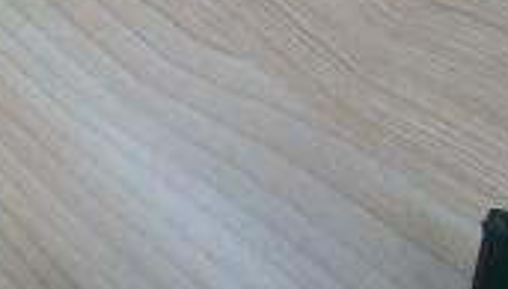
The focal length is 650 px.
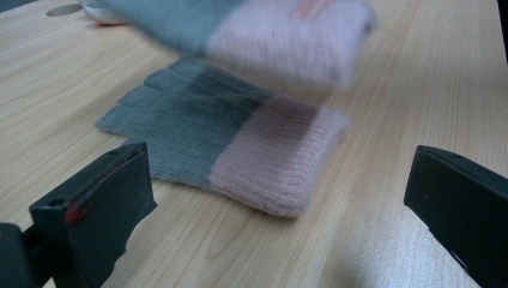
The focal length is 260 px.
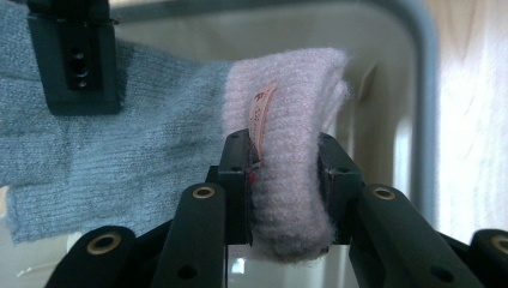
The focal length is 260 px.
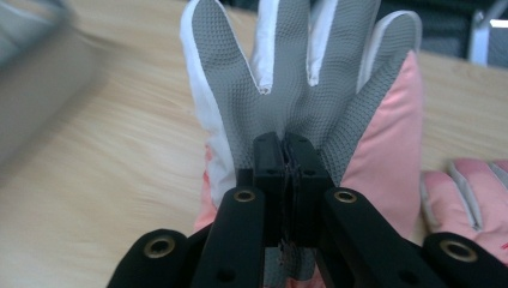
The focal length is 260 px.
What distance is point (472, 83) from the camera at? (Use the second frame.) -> about 7.9 inches
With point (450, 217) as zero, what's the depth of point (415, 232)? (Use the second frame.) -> about 1.9 inches
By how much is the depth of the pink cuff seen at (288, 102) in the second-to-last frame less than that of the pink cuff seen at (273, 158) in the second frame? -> 1.9 inches
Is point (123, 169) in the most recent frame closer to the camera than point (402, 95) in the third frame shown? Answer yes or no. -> no
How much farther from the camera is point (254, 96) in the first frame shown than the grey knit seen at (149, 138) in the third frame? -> 1.5 inches
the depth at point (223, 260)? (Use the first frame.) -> about 5.0 inches
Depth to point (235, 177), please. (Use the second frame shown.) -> about 5.5 inches
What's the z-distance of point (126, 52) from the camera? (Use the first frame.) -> about 6.4 inches
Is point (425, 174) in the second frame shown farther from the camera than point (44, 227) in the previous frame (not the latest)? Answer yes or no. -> no
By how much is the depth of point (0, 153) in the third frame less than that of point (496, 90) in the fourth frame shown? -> 7.2 inches
